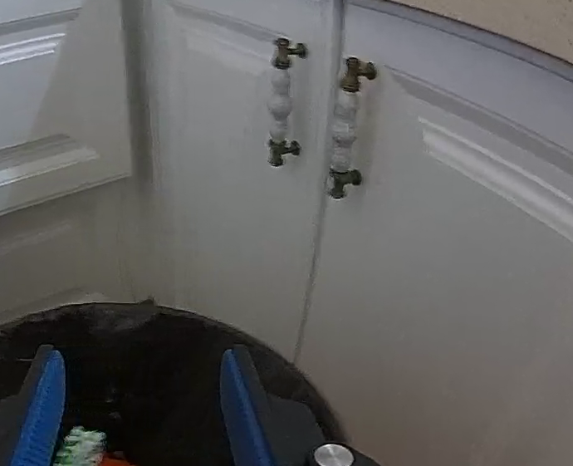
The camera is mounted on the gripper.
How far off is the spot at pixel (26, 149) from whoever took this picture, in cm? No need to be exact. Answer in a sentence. The camera's distance to the spot at pixel (26, 149) comes out to 60cm.
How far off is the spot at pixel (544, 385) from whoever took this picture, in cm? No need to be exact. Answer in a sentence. The camera's distance to the spot at pixel (544, 385) comes out to 33cm.
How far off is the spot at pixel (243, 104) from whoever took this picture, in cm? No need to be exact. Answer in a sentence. The camera's distance to the spot at pixel (243, 104) comes out to 52cm.
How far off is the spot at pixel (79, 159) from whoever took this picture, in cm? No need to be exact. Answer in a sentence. The camera's distance to the spot at pixel (79, 159) comes out to 66cm.
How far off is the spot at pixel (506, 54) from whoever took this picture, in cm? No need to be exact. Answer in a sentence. The camera's distance to the spot at pixel (506, 54) comes out to 28cm.
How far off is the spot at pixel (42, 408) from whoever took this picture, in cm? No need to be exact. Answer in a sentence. The camera's distance to the spot at pixel (42, 408) comes out to 9cm.
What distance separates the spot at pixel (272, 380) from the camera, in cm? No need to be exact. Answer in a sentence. In camera coordinates, the spot at pixel (272, 380) has a depth of 30cm.
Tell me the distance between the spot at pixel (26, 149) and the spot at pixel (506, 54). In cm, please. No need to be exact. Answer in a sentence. The spot at pixel (26, 149) and the spot at pixel (506, 54) sit about 57cm from each other.
